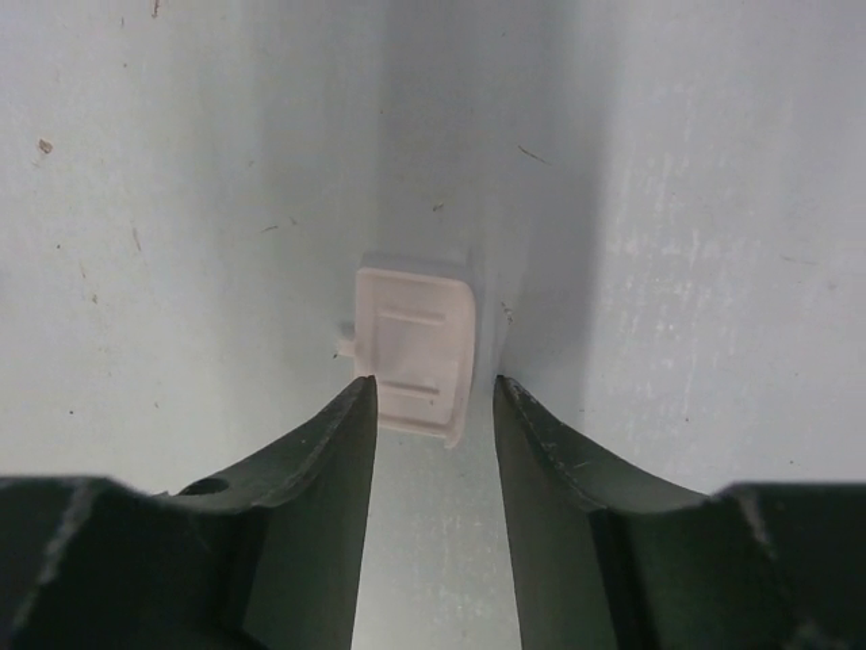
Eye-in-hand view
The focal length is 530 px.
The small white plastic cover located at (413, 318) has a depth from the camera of 15.2cm.
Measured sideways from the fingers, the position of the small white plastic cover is 0.6cm to the left.
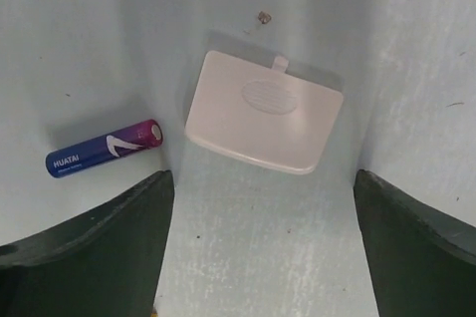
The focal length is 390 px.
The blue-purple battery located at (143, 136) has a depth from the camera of 13.5cm.
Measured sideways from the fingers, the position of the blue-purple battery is 4.1cm to the left.
